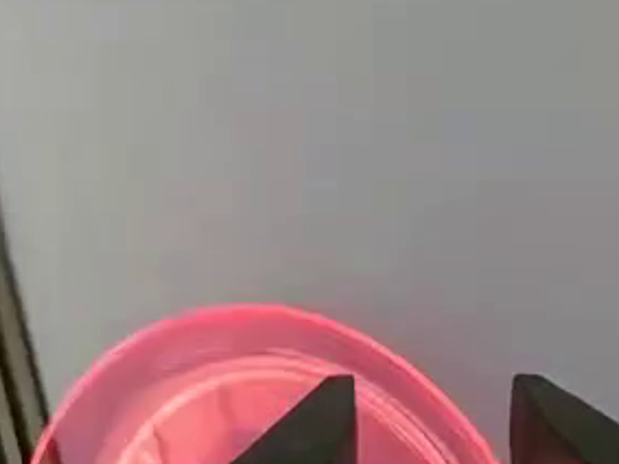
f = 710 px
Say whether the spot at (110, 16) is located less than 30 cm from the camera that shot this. Yes
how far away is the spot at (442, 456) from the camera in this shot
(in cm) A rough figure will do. Approximately 18 cm
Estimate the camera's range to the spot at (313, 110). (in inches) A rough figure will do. Approximately 8 in
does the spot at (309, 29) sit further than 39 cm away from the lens No
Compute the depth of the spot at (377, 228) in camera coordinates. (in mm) Approximately 188 mm
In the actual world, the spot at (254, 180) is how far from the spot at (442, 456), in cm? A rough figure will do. Approximately 9 cm
